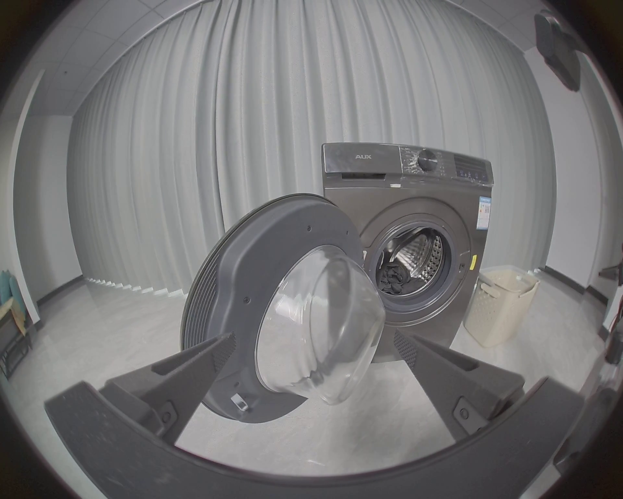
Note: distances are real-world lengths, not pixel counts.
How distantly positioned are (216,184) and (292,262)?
983mm

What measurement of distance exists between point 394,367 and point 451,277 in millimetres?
455

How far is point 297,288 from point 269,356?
9.9 centimetres

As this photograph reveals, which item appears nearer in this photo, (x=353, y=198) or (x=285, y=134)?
(x=353, y=198)

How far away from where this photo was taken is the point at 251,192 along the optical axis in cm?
94.8

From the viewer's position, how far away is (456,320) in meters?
0.532

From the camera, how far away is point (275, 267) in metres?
0.200

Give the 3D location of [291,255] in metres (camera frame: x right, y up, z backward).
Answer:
(-0.025, -0.008, -0.218)

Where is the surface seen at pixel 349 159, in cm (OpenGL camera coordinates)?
(10.4, 23.6, -40.6)

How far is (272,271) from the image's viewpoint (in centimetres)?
19.5

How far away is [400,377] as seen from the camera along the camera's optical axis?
1.787ft

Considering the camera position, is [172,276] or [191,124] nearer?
[191,124]

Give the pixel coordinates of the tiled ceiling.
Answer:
(130, 16)

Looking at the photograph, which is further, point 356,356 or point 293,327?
point 356,356

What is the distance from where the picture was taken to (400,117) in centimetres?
75.5

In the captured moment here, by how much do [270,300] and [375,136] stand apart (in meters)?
1.021

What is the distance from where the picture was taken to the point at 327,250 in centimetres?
28.0

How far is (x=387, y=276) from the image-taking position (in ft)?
2.226
